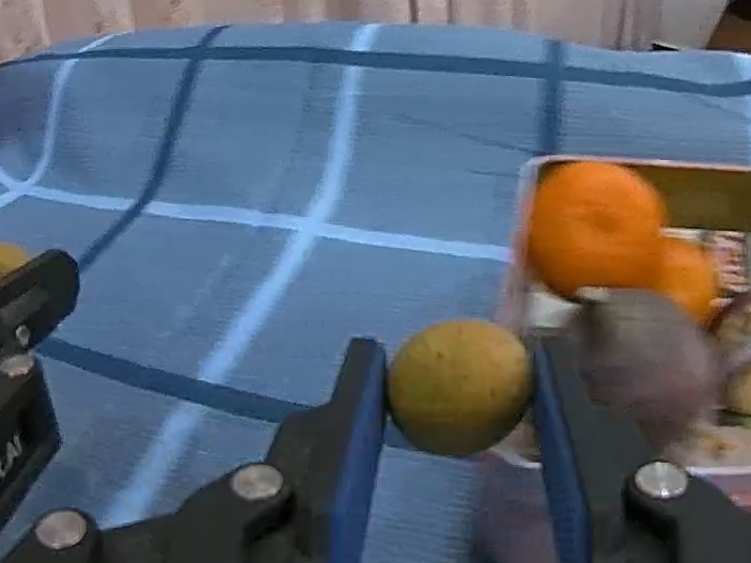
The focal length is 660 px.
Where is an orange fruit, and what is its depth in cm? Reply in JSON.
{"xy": [593, 212], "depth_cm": 20.0}
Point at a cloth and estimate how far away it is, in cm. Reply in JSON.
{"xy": [255, 198], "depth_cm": 31.4}
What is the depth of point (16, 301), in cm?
12.8
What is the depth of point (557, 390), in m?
0.101
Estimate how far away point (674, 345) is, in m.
0.165
